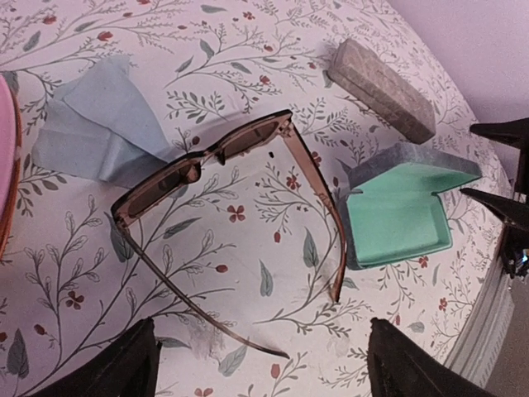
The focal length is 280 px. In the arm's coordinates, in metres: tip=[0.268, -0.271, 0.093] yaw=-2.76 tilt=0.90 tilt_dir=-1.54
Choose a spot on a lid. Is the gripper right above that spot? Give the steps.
Lid: pixel (407, 167)
Going straight down, the gripper lands at: (208, 321)
Gap right in the picture: about 0.121 m
Gap up in the picture: about 0.101 m
Picture right, in the arm's axes = (cos(yaw), sin(yaw)) = (cos(-2.76), sin(-2.76)) = (-0.928, -0.372)
Picture up, in the arm's axes = (-sin(yaw), cos(yaw)) = (0.372, -0.928)
Move = gap right * picture right + gap up * picture up = 0.121 * (-0.928, -0.372) + 0.101 * (0.372, -0.928) = (-0.075, -0.139) m
New position = tip + move = (0.268, -0.271) + (-0.075, -0.139) = (0.193, -0.410) m
Length of the move = sqrt((-0.075)^2 + (-0.139)^2) = 0.158 m
Lined up (within 0.02 m)? 0.158 >= 0.02, so no
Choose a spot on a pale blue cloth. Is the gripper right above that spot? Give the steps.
Pale blue cloth: pixel (102, 134)
Going straight down, the gripper lands at: (208, 321)
Gap right in the picture: about -0.088 m
Gap up in the picture: about 0.116 m
Picture right, in the arm's axes = (cos(yaw), sin(yaw)) = (cos(-2.76), sin(-2.76)) = (-0.928, -0.372)
Picture up, in the arm's axes = (-sin(yaw), cos(yaw)) = (0.372, -0.928)
Move = gap right * picture right + gap up * picture up = -0.088 * (-0.928, -0.372) + 0.116 * (0.372, -0.928) = (0.125, -0.075) m
New position = tip + move = (0.268, -0.271) + (0.125, -0.075) = (0.393, -0.346) m
Length of the move = sqrt(0.125^2 + (-0.075)^2) = 0.146 m
Lined up (within 0.02 m)? 0.146 >= 0.02, so no
